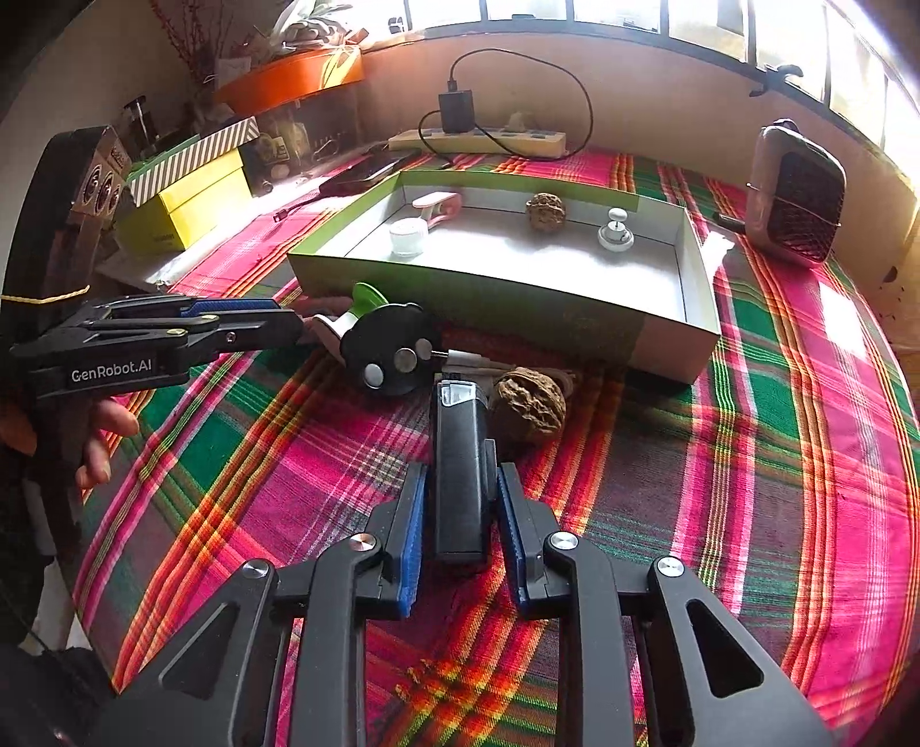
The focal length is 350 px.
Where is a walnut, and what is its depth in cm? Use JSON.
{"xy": [528, 403], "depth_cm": 12.7}
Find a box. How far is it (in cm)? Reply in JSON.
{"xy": [180, 214], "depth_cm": 31.8}
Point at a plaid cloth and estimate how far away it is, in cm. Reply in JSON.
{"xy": [631, 468], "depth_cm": 12.8}
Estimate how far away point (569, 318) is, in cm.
15.0
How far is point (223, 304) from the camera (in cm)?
15.9
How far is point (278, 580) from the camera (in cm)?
6.5
